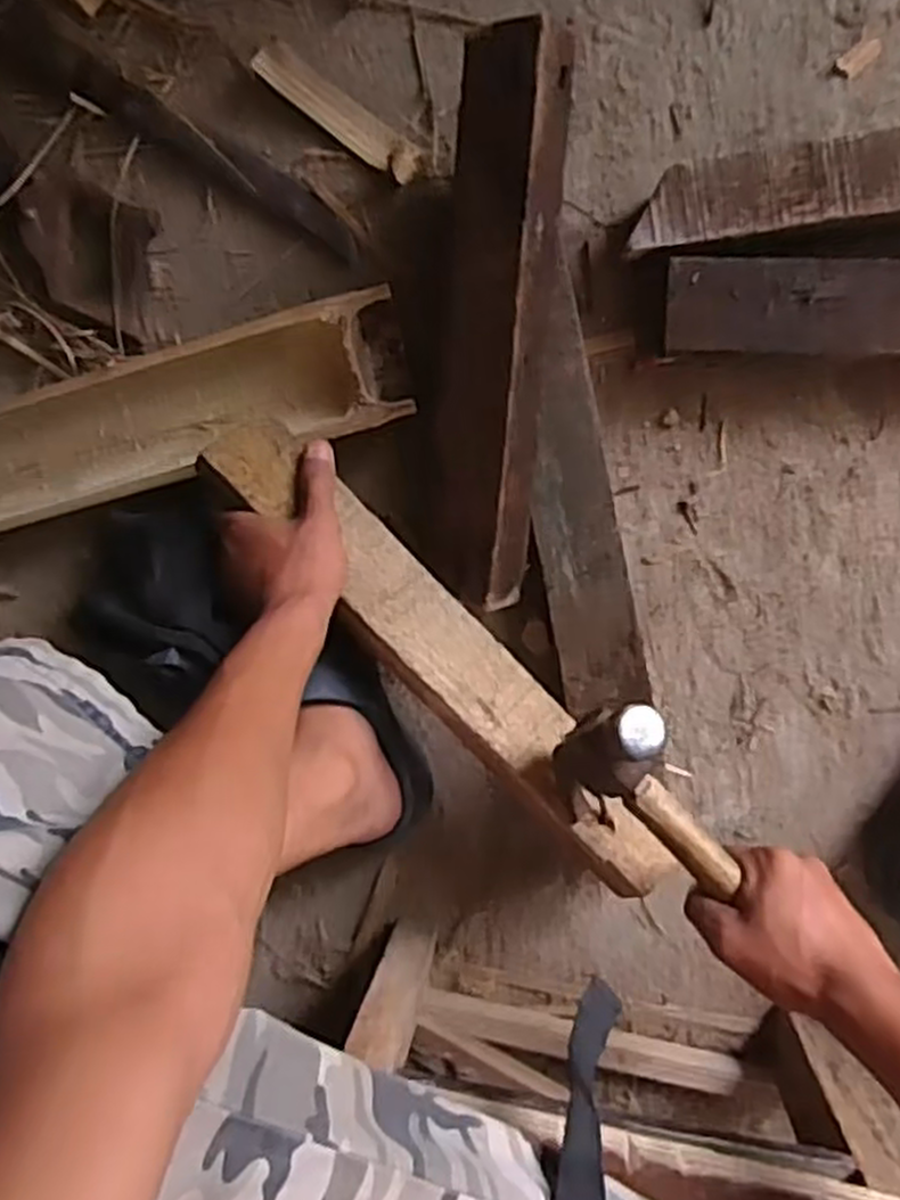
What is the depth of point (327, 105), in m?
0.644
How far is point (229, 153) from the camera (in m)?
0.665
